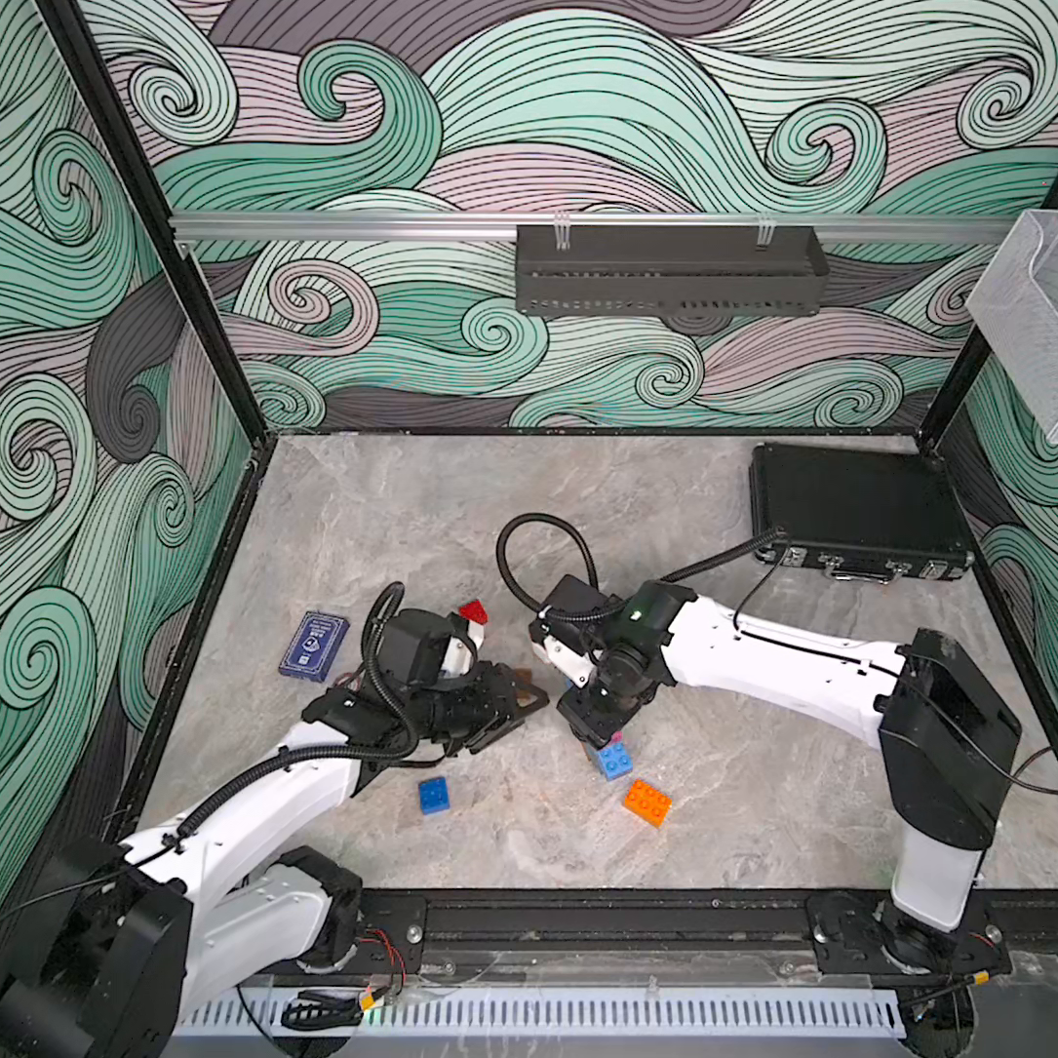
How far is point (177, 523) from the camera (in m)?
1.04
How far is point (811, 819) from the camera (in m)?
0.83
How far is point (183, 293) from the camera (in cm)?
103.7
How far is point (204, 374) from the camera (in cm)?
111.3
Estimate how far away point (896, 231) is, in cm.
97.3
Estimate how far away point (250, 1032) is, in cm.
70.2
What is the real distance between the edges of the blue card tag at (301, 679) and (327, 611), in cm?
9.4
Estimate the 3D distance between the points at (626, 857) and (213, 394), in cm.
91.7
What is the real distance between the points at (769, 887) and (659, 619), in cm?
40.7
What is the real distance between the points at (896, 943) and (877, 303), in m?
0.85
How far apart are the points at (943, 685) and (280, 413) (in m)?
1.10
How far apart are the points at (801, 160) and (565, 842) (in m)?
0.89
